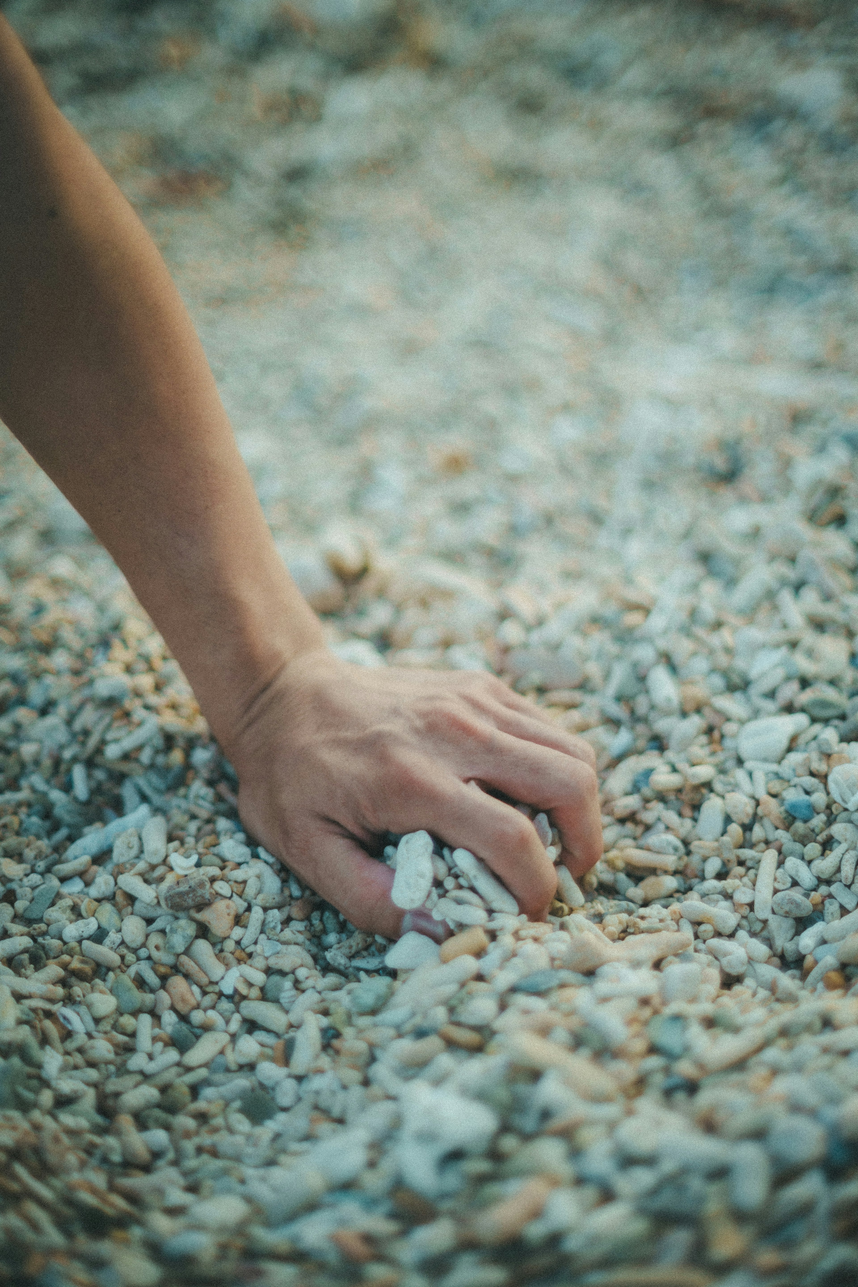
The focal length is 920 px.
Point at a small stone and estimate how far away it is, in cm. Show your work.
Location: (107, 834)
Opposite edges: (66, 859), (151, 810)
Span in the image = √((151 - 66)² + (859 - 810)²) = 98 px
True span ≈ 3.8 cm
Distance = focal length × true span / span in the image = 920 × 3.8 / 98 = 35.7 cm
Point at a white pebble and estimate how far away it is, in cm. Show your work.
Location: (413, 870)
Opposite edges: (407, 910), (418, 832)
Span in the image = √((418 - 407)² + (910 - 832)²) = 79 px
True span ≈ 2.6 cm
Distance = focal length × true span / span in the image = 920 × 2.6 / 79 = 30.3 cm
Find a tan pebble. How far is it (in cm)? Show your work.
Location: (562, 1063)
Opposite edges: (506, 1039), (618, 1093)
Span in the image = √((618 - 506)² + (1093 - 1039)²) = 124 px
True span ≈ 3.3 cm
Distance = focal length × true span / span in the image = 920 × 3.3 / 124 = 24.5 cm
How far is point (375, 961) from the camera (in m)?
0.312
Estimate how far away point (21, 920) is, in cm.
32.3
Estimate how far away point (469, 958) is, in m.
0.281
